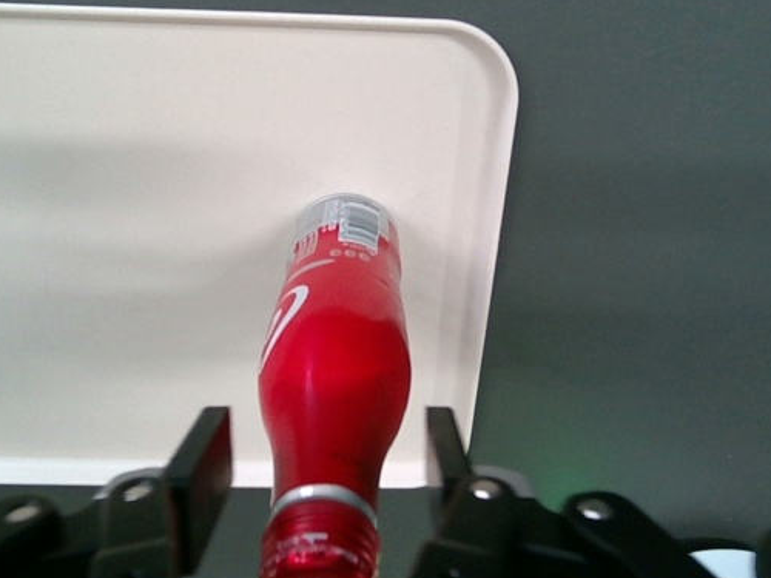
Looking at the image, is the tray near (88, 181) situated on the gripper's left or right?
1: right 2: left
2
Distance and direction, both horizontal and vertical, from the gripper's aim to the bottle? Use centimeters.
right by 0.4cm, up by 1.4cm
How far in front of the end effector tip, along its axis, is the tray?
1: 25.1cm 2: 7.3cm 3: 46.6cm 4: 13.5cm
4
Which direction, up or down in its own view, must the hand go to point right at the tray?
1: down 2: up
2
